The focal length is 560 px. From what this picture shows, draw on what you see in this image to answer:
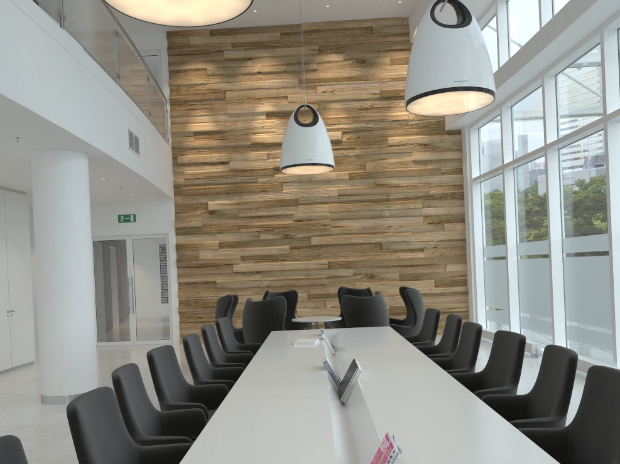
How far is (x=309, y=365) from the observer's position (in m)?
4.40

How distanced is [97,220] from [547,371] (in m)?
10.6

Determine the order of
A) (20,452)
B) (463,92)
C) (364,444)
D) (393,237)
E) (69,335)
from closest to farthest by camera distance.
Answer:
(20,452), (364,444), (463,92), (69,335), (393,237)

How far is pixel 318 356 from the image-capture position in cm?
485

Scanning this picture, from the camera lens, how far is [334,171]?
1189cm

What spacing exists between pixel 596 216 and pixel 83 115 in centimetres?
649

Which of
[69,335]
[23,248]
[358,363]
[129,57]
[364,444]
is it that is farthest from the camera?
[23,248]

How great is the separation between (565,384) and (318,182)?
9.08m

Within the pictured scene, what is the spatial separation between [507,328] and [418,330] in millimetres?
2584

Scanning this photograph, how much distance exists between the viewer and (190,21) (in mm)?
3550

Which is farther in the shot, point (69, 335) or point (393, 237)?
point (393, 237)

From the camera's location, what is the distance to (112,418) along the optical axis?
272cm

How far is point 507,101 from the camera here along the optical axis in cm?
967

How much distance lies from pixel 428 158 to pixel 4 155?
787cm

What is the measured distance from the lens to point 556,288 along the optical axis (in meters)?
8.17

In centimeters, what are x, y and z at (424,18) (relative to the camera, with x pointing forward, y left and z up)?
(553, -111, 206)

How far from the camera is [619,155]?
6.69 metres

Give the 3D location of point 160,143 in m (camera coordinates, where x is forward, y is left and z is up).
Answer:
(10.72, 2.83, 1.68)

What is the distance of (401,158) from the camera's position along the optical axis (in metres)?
11.8

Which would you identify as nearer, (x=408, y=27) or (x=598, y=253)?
(x=598, y=253)

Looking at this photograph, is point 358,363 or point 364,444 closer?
point 364,444

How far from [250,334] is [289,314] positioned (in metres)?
2.70

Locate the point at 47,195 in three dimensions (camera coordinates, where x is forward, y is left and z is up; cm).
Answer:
(679, 317, 44)
